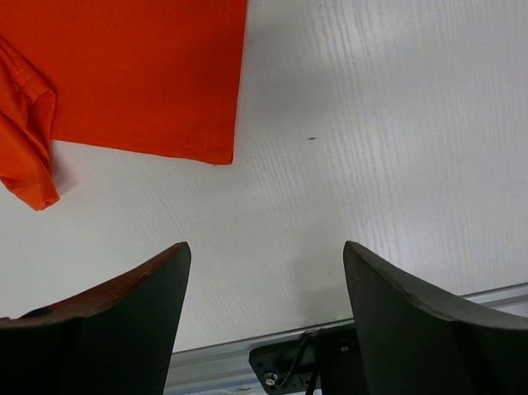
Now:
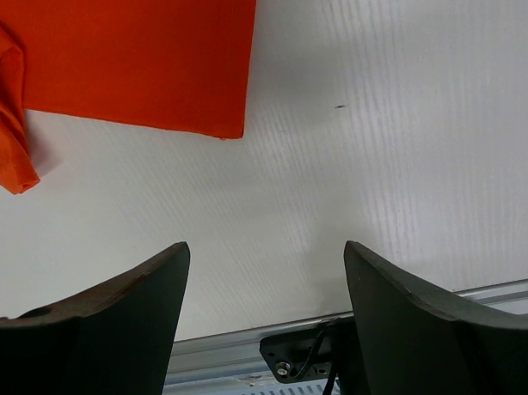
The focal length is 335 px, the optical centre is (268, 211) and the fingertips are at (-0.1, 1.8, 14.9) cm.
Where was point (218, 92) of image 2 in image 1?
[211, 127]
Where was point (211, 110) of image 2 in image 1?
[205, 141]
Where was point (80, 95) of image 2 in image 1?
[98, 129]
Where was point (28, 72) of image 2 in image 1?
[58, 110]
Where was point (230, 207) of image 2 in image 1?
[222, 224]
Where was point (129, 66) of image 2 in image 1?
[139, 106]
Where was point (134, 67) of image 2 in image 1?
[143, 106]
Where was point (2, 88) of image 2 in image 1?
[35, 123]
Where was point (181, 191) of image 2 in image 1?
[179, 209]
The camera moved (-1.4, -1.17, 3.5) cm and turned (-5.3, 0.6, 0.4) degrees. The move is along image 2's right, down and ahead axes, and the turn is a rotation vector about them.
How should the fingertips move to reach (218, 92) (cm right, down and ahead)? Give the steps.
Match in image 1: (211, 127)
Lens distortion: small
Corrected for the turn = (211, 127) rotated by (5.3, -0.6, -0.4) degrees = (205, 93)
Disparity in x = 205 - 218 = -13 px
Pixels from centre = 205 - 268 = -63 px
Depth = (focal length * move right - pixels from centre * move ahead) / disparity = (335 * (-1.4) - (-63) * 3.5) / (-13) = (-469 - (-220.5)) / (-13) = -248.5 / (-13) = 19.1 cm
Right of the camera = (x - centre x) * depth / focal length = (218 - 268) * 19.1 / 335 = -2.9 cm
Down from the camera = (y - centre y) * depth / focal length = (92 - 211) * 19.1 / 335 = -6.8 cm
From the fingertips = (right, down, depth) - fingertips = (-2.9, -6.8, 19.1) - (-0.1, 1.8, 14.9) = (-2.8, -8.6, 4.2) cm
Would the fingertips close on that exact spot? no
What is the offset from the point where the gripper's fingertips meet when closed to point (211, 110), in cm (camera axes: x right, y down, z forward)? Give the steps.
Match in image 1: (205, 141)
Lens distortion: small
Corrected for the turn = (205, 141) rotated by (5.3, -0.6, -0.4) degrees = (199, 108)
Disparity in x = 199 - 211 = -12 px
Pixels from centre = 199 - 268 = -69 px
Depth = (focal length * move right - pixels from centre * move ahead) / disparity = (335 * (-1.4) - (-69) * 3.5) / (-12) = (-469 - (-241.5)) / (-12) = -227.5 / (-12) = 19.0 cm
Right of the camera = (x - centre x) * depth / focal length = (211 - 268) * 19.0 / 335 = -3.2 cm
Down from the camera = (y - centre y) * depth / focal length = (110 - 211) * 19.0 / 335 = -5.7 cm
From the fingertips = (right, down, depth) - fingertips = (-3.2, -5.7, 19.0) - (-0.1, 1.8, 14.9) = (-3.1, -7.5, 4.1) cm
Would the fingertips close on that exact spot? no
